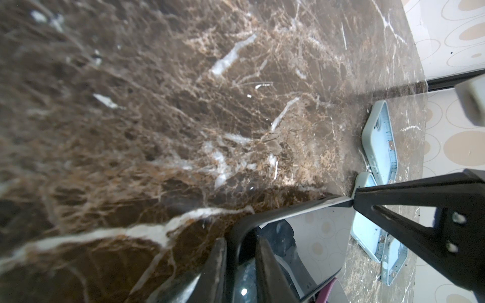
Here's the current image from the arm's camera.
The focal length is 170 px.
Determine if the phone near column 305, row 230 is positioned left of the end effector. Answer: nope
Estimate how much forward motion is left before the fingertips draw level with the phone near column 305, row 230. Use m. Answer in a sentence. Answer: The fingertips would draw even with the phone near column 305, row 230 after a forward move of 0.03 m.
